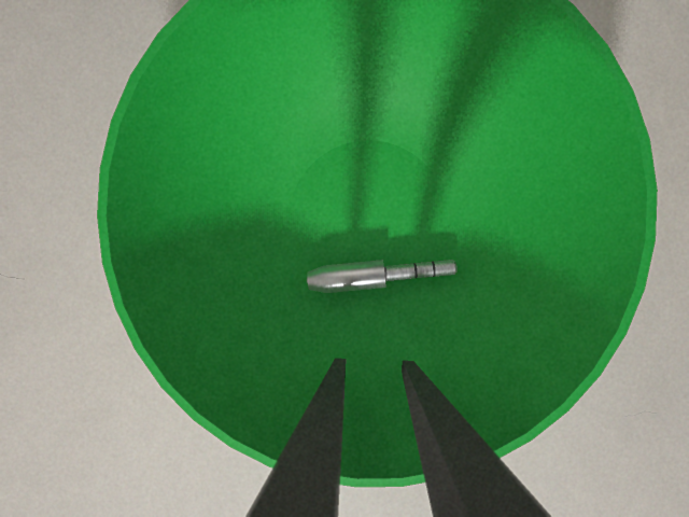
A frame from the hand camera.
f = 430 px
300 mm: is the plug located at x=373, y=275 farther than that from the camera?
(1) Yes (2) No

2

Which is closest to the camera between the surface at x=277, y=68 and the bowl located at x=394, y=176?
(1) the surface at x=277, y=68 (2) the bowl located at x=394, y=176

1

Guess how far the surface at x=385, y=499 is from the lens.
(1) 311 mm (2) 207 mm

2

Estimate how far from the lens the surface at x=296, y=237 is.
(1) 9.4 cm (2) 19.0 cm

2

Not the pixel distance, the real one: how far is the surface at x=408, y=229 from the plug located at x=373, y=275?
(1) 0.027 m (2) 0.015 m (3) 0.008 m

1

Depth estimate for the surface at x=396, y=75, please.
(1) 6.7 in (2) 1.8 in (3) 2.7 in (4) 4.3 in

1

